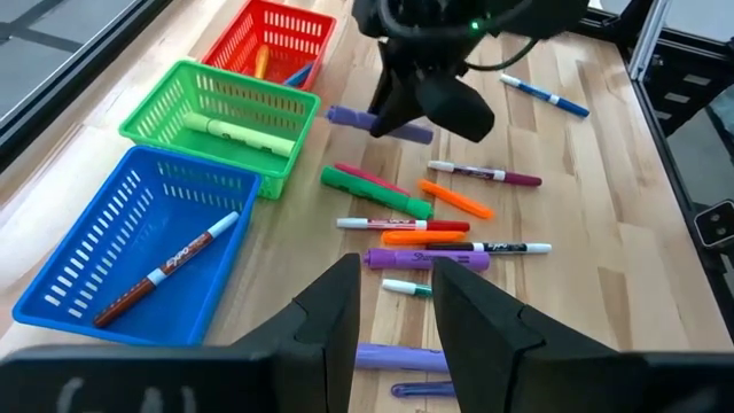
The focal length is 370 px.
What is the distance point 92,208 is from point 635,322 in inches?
19.47

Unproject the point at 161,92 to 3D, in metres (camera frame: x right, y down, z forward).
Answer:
(-0.202, -0.115, 0.358)

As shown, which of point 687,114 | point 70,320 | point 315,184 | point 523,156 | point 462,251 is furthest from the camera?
point 687,114

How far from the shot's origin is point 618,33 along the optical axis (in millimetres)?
674

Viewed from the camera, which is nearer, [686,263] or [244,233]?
[244,233]

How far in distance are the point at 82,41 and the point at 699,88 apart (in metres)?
2.26

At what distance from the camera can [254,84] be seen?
38.1 centimetres

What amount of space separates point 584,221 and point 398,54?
0.29 metres

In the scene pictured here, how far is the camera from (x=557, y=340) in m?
0.06

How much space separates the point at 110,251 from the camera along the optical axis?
30.0 centimetres

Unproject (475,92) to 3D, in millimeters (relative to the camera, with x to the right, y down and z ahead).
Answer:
(85, -95, 297)

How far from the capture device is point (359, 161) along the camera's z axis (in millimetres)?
424

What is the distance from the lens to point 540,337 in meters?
0.06

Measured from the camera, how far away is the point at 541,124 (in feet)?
1.70

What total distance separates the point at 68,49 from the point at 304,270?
2000mm

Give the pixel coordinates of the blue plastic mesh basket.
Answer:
[68,255]

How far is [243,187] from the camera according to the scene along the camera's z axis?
1.081ft

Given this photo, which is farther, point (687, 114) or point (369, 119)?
point (687, 114)
